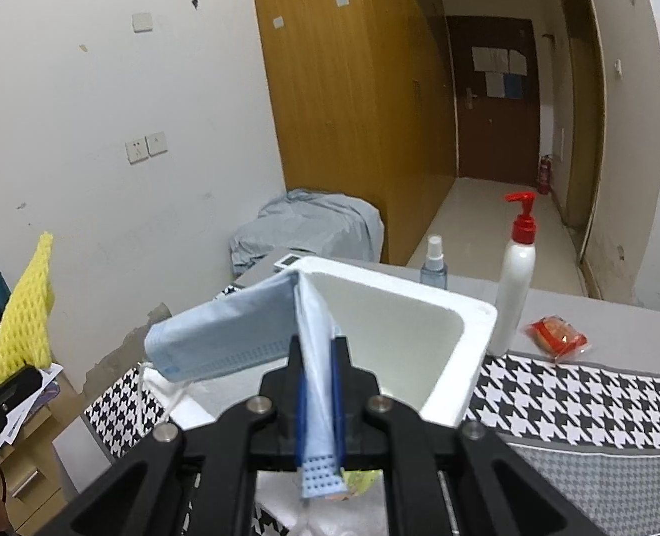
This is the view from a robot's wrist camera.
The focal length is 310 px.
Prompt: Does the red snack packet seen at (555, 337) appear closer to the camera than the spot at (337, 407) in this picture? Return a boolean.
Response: False

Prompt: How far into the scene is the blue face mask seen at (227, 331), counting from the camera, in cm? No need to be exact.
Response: About 14 centimetres.

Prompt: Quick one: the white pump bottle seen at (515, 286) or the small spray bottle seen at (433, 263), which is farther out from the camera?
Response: The small spray bottle.

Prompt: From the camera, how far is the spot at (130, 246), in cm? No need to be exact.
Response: About 96 centimetres.

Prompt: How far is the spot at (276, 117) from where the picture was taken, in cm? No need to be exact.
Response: About 148 centimetres.

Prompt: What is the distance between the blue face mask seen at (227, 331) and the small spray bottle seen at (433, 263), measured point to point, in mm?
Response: About 289 millimetres.

